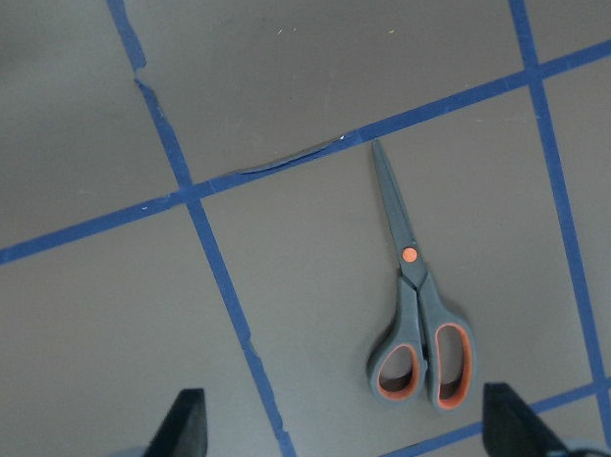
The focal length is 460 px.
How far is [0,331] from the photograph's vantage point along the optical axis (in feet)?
1.026

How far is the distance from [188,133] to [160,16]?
2.87 inches

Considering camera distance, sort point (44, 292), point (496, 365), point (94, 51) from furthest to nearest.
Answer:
point (496, 365), point (44, 292), point (94, 51)

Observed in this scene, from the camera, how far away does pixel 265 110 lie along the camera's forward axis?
29.7 centimetres

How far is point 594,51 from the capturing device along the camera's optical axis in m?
0.301

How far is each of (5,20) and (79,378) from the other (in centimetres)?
23.9

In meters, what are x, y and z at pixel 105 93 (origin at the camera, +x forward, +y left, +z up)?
(0.289, 0.126, 0.085)

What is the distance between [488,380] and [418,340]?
0.070 metres

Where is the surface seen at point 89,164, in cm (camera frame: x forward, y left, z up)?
(29.7, 14.0, 4.2)

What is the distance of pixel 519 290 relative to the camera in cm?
33.0

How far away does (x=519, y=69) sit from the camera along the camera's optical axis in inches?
11.84

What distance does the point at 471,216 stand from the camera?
31.8 cm

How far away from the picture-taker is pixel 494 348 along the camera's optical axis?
33.7 centimetres

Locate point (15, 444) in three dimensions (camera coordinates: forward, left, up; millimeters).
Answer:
(329, 211, -157)

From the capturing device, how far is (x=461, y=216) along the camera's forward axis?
31.7 centimetres

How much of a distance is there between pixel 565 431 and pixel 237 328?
0.269 m

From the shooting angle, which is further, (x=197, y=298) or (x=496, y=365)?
(x=496, y=365)

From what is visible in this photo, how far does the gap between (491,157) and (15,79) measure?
31.2cm

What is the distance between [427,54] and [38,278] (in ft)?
0.977

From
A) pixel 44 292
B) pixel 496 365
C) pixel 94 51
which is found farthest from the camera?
pixel 496 365

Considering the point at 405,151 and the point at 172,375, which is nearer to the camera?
the point at 405,151

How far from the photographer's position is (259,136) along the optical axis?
0.983 feet

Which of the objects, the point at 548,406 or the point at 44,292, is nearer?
the point at 44,292
